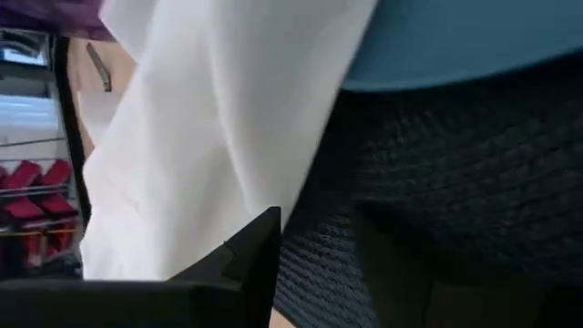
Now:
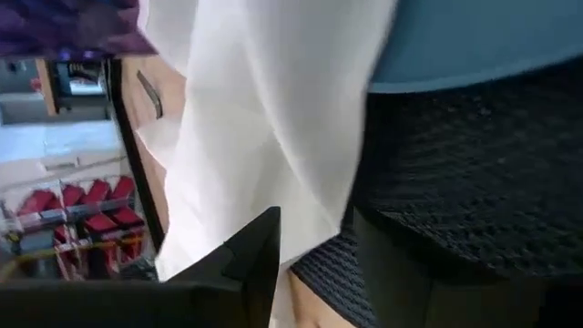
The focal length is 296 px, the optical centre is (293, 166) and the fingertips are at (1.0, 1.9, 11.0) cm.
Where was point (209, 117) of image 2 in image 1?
[160, 106]
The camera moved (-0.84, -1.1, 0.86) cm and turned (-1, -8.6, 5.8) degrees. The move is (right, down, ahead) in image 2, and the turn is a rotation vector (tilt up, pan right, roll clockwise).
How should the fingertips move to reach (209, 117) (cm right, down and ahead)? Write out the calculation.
Same point in image 1: (160, 106)
Lens distortion: small
Corrected for the turn = (160, 106) rotated by (1, 8.6, -5.8) degrees = (205, 115)
Parallax in x = 205 - 209 = -4 px, too small to triangulate
Depth ≈ 16.5 cm
Right of the camera = (x - centre x) · depth / focal length = (209 - 293) · 16.5 / 296 = -4.7 cm
Down from the camera = (y - centre y) · depth / focal length = (117 - 166) · 16.5 / 296 = -2.7 cm
From the fingertips = (right, down, depth) - fingertips = (-4.7, -2.7, 16.5) - (1.0, 1.9, 11.0) = (-5.7, -4.6, 5.5) cm
Between the fingers? no
